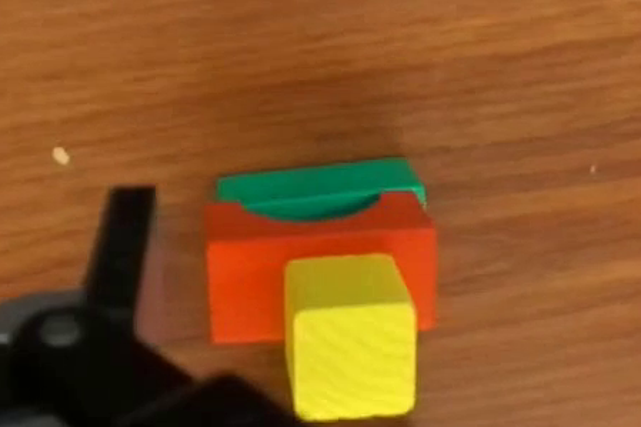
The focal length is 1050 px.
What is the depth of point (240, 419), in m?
0.092
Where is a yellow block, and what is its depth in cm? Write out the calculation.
Pixel: (349, 312)
Endpoints: (346, 256), (356, 417)
Size in pixels = √((356 − 346)² + (417 − 256)²) = 161 px
True size ≈ 3.9 cm
Depth = focal length × true size / size in pixels = 1050 × 3.9 / 161 = 25.4 cm
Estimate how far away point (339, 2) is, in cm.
31.2
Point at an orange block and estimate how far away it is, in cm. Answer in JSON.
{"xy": [253, 243], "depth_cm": 26.7}
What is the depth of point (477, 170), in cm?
32.9
